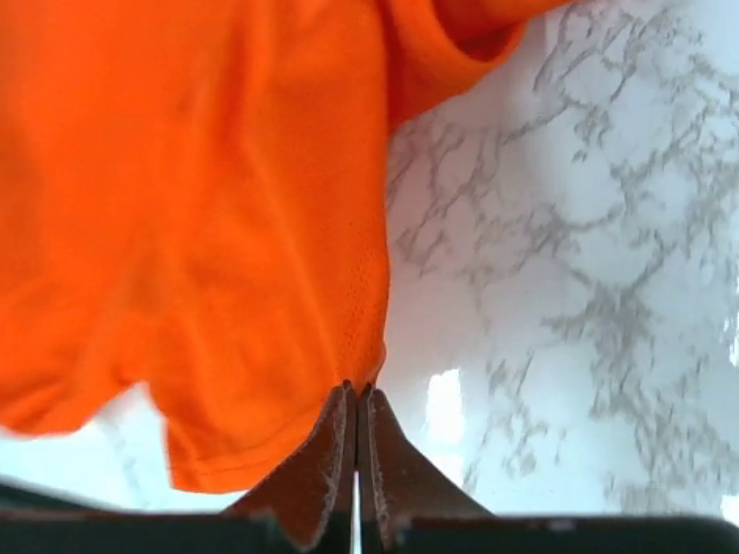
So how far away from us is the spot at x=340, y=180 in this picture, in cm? Close to 20.6 centimeters.
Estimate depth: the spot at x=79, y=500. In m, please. The spot at x=79, y=500 sits about 0.328 meters away.
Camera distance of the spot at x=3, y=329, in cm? 32.7 centimeters from the camera.
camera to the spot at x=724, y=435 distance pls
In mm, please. 188 millimeters.
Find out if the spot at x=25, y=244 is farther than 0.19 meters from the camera yes
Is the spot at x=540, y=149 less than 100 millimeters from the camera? no
